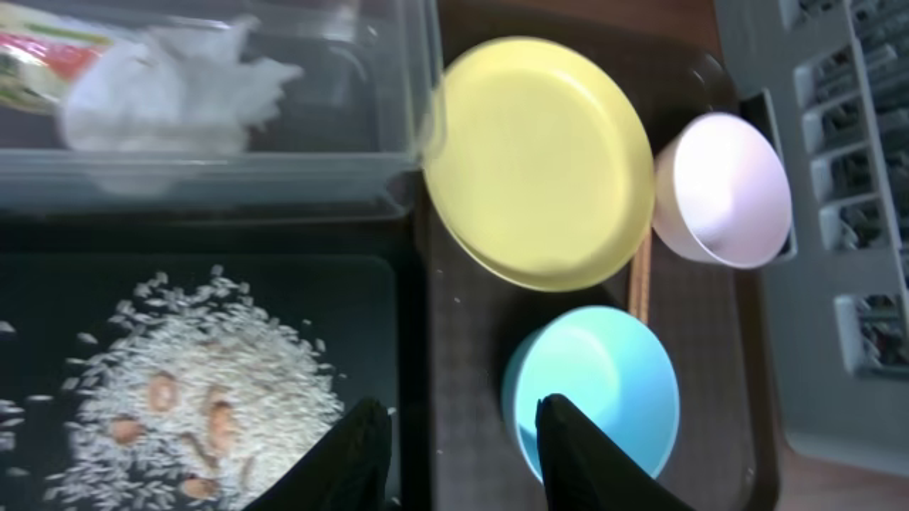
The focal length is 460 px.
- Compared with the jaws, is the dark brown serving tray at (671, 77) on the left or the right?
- right
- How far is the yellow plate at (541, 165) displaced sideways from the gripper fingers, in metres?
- right by 0.062 metres
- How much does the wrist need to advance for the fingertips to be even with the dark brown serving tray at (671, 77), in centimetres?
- 36.3 centimetres
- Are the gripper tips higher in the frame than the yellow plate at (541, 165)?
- no
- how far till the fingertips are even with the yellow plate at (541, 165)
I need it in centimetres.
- 26.9 centimetres
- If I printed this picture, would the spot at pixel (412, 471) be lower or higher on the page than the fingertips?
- lower
